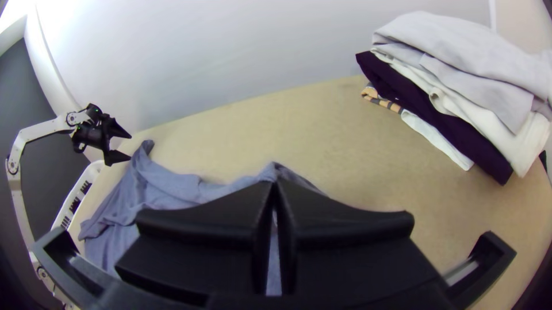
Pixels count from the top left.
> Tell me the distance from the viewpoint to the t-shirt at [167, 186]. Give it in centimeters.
30.1
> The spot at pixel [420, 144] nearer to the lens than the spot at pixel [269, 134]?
Yes.
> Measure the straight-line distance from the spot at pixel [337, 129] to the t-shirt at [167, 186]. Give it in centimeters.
30.4
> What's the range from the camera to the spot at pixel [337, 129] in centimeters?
29.7
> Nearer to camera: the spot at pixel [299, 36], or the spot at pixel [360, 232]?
spot at pixel [360, 232]
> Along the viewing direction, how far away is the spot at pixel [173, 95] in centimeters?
62.4
